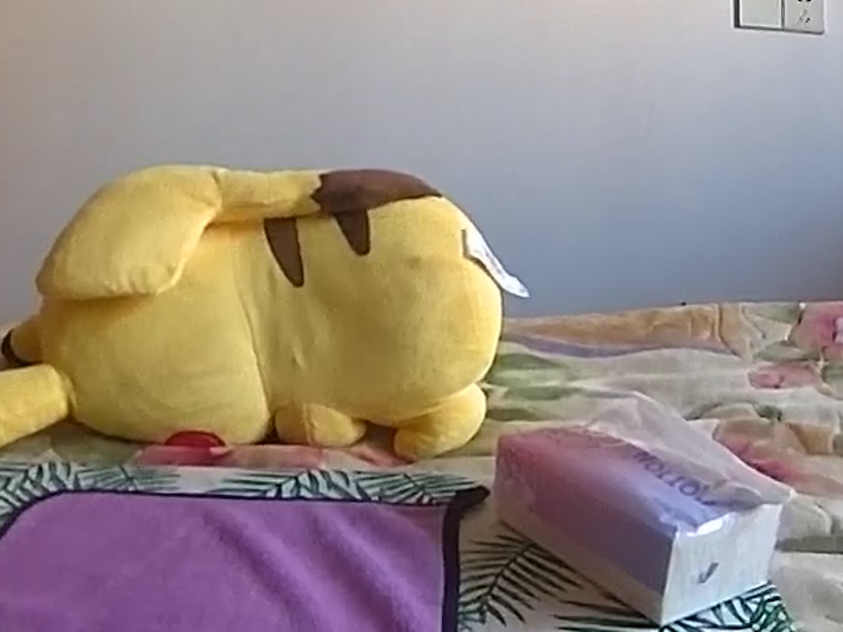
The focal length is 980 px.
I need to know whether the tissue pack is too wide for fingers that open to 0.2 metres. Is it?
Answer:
Nope.
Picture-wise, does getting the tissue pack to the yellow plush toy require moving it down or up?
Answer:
Up.
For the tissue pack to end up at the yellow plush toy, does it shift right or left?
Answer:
Left.
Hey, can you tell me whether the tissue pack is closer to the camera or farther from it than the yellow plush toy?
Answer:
Closer.
